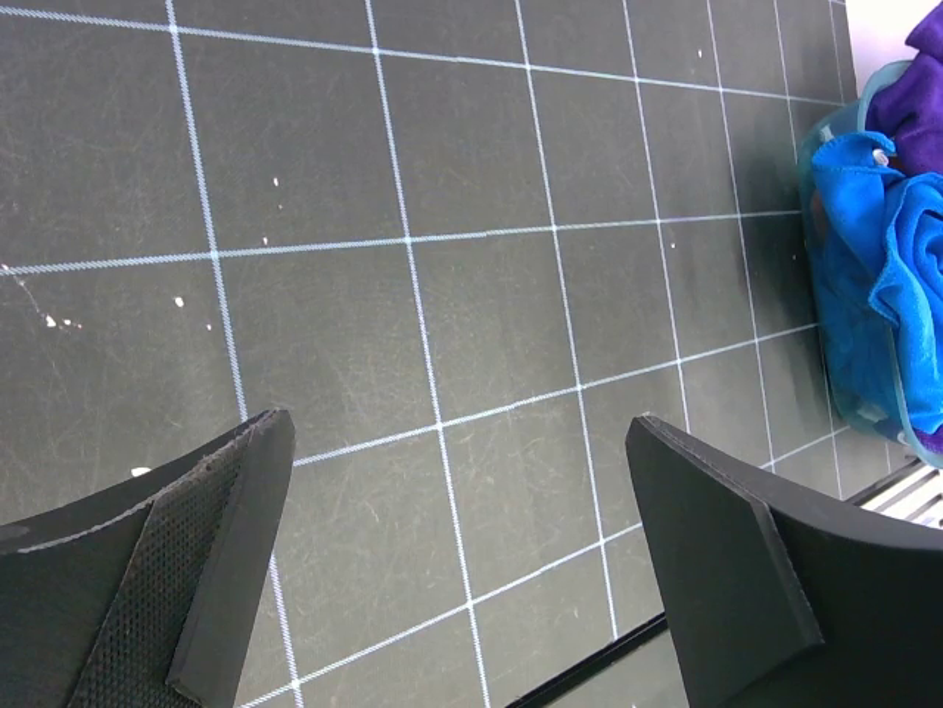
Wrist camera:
- Along the gripper's pointing direction, how far is the fingertip plane from the blue towel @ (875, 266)? [millimeters] Return JSON.
- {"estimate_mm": 255}
- Should the end effector go left or right so it's aligned with the blue towel? Return JSON.
- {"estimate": "right"}
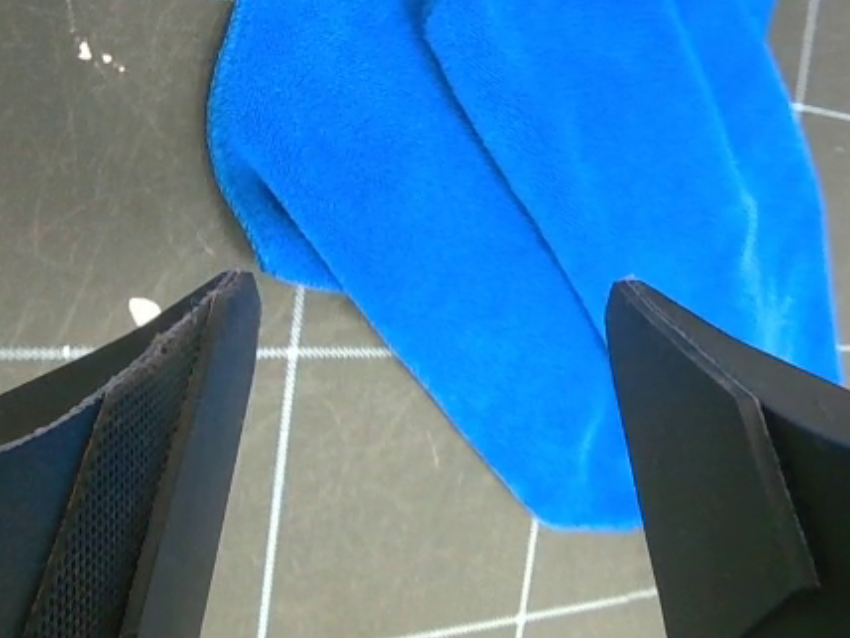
- Along the gripper's pointing direction, how far is the fingertip plane from the blue towel @ (497, 100)? [millimeters] Return JSON.
- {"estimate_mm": 104}
- Should the end effector go left or right so it's aligned with the blue towel @ (497, 100)? Return JSON.
- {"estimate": "right"}
